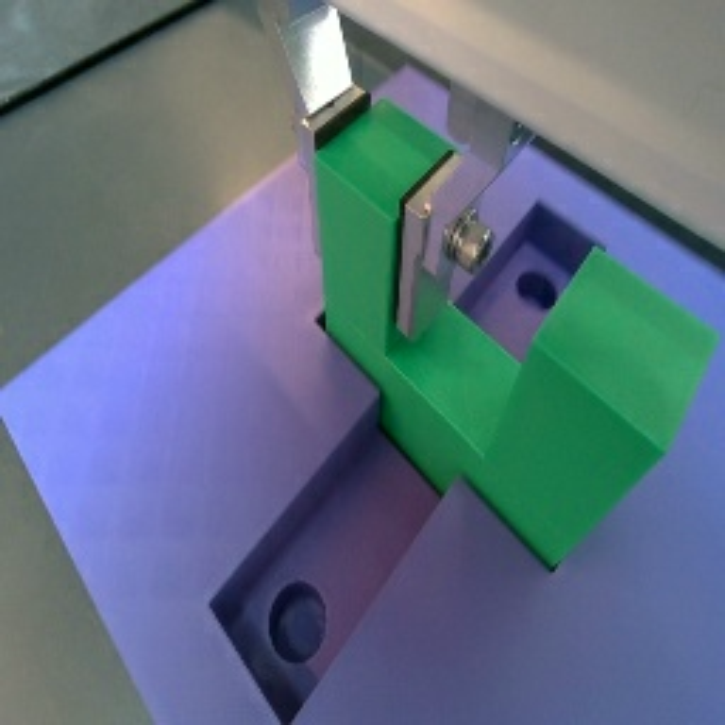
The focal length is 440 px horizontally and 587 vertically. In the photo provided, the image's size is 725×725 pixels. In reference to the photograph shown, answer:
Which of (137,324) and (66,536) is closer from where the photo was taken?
(66,536)

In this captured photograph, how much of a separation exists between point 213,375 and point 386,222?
0.081m

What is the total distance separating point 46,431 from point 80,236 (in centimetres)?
14.9

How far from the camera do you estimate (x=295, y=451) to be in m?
0.148

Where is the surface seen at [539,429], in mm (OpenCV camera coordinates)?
(45, 12, 107)

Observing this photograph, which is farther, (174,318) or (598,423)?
(174,318)

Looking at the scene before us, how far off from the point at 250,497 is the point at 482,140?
102 mm

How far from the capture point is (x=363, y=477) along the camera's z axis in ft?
0.546

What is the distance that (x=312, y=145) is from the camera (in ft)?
0.407

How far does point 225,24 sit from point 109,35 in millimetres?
90

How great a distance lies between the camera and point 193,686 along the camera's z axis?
118 millimetres

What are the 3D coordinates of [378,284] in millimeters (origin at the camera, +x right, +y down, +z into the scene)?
(7, -17, 130)

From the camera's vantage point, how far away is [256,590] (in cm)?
14.8

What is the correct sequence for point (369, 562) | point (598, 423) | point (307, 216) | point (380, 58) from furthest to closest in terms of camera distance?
1. point (380, 58)
2. point (307, 216)
3. point (369, 562)
4. point (598, 423)

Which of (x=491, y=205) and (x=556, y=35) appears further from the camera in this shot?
(x=491, y=205)

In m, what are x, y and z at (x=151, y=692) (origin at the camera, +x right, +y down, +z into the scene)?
(-0.054, 0.066, 0.117)

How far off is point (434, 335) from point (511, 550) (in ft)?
0.186

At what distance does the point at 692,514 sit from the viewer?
5.49 inches

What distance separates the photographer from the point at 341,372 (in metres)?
0.162

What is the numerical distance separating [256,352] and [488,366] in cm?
8.3

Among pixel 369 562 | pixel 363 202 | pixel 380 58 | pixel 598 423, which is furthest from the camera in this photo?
pixel 380 58

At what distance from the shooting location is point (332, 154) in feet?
0.405

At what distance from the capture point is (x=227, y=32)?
0.364 meters
